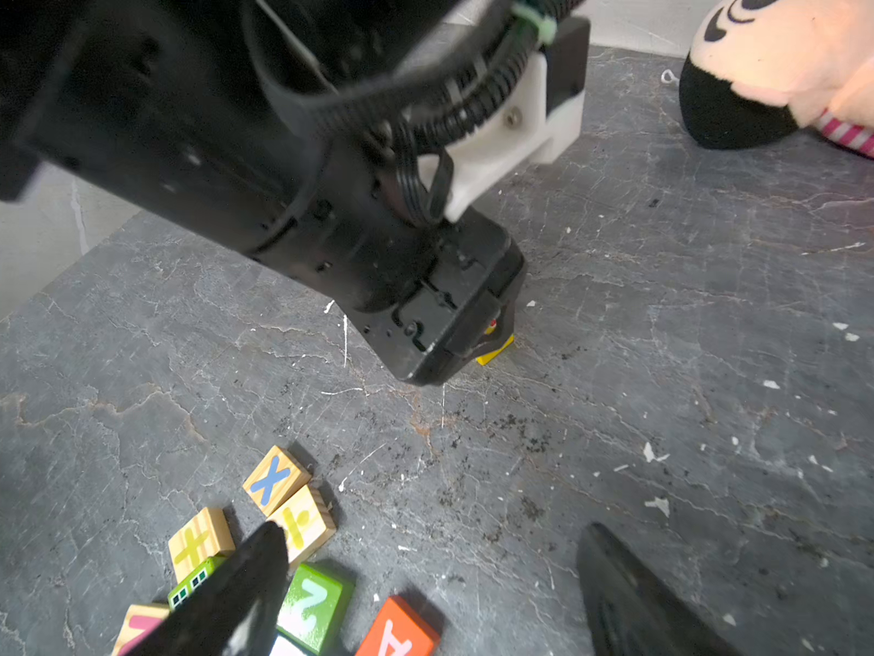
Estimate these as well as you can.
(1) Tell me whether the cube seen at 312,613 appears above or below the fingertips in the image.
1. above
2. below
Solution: 2.
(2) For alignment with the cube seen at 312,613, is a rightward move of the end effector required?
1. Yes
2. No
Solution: 2.
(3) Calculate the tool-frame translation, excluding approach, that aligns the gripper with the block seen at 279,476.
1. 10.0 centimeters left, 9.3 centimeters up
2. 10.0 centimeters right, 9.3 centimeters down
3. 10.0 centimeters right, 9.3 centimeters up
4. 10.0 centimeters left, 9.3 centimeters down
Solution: 4.
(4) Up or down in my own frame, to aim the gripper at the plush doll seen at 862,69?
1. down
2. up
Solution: 2.
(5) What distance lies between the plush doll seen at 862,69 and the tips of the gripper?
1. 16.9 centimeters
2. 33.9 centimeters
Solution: 2.
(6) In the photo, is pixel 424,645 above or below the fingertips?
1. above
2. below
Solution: 2.
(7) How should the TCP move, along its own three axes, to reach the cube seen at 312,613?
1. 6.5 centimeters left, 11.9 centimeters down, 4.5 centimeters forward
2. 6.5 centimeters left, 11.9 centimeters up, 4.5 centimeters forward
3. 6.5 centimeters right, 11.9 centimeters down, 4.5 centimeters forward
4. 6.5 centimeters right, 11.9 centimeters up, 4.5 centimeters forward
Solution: 1.
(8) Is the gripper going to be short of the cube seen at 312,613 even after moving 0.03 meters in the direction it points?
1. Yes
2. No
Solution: 1.
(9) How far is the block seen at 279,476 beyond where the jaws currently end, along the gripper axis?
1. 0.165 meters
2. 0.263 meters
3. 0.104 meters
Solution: 3.
